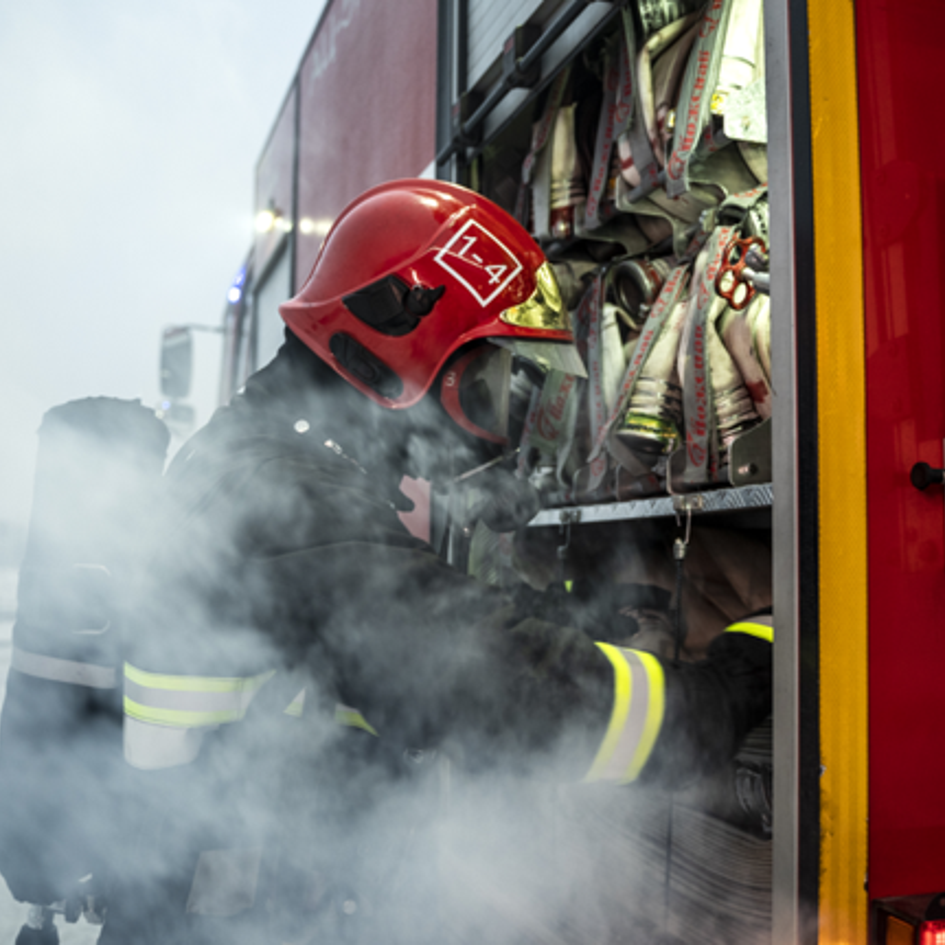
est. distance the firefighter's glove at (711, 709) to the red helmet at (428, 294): 53 centimeters
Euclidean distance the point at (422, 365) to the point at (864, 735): 61 centimeters
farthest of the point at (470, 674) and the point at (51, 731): The point at (51, 731)
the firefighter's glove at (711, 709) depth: 95 centimeters
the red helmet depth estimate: 121 centimeters
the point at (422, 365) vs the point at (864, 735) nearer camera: The point at (864, 735)
